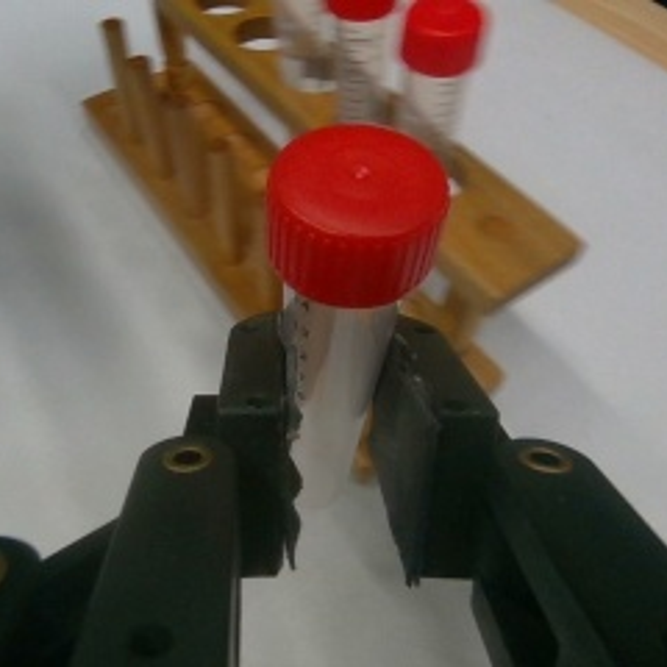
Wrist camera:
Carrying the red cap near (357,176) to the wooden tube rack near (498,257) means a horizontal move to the right in the frame.
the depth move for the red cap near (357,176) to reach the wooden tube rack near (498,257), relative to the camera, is farther
